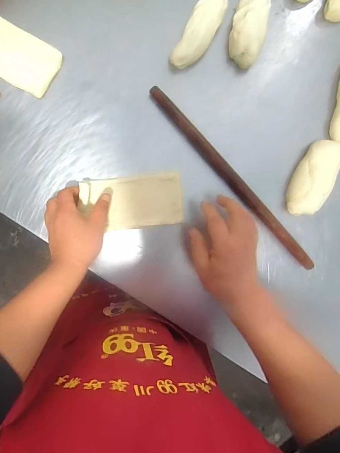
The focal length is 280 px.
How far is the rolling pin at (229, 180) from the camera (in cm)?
46.4
